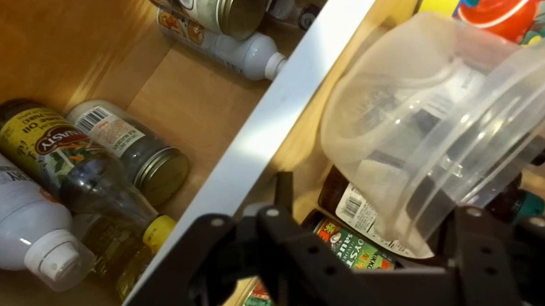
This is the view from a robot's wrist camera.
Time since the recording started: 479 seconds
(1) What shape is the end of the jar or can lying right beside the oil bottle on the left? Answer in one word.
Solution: Round
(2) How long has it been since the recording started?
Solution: 479 seconds
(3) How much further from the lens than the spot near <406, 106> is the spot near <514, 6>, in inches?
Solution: 3.1 inches.
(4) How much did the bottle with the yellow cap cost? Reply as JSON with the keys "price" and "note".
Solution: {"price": null, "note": "The photo doesn't show what the bottle cost."}
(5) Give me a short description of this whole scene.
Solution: A black gripper is over what look like wooden drawers or compartments, with a pale edge running diagonally between two areas. The left side holds bottles and cans lying down, including an oil bottle and white plastic bottles. On the right there is a clear plastic container above more bottles, with some brightly coloured items in the top corner.
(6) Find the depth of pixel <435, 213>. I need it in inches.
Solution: 5.2 inches.
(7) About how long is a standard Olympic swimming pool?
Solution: A standard Olympic swimming pool is 50 metres long.
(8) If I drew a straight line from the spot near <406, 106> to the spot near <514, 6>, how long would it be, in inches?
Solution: 5.7 inches.
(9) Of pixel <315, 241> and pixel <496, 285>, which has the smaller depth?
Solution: Pixel <496, 285>.
